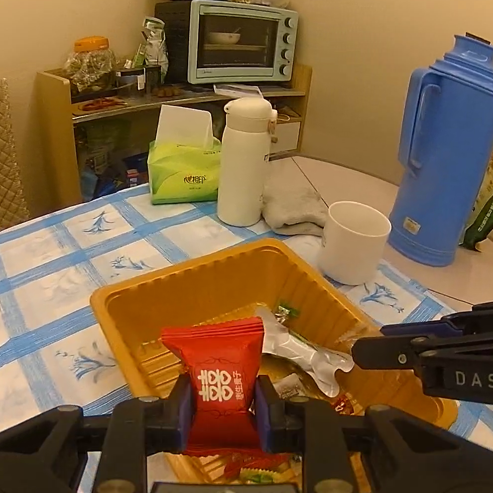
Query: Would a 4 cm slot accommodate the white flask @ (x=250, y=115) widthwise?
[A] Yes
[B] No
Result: B
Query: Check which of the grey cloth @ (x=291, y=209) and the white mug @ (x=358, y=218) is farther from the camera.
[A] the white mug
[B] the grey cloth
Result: B
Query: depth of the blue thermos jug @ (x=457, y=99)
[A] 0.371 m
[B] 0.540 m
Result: A
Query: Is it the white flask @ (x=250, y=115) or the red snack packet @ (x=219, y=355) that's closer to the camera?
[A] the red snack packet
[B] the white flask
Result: A
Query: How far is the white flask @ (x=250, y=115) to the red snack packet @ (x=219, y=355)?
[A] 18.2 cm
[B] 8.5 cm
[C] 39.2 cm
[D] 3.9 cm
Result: C
